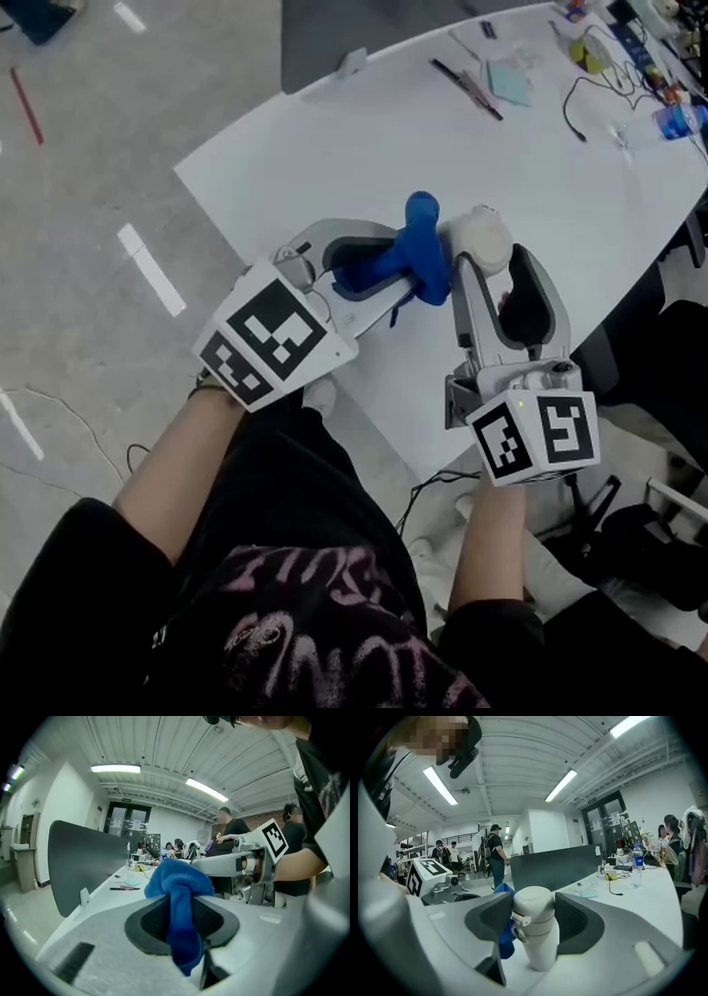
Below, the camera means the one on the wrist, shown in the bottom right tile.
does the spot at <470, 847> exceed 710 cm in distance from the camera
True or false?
false
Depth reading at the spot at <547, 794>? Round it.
248 cm
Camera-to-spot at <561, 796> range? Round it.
268 cm
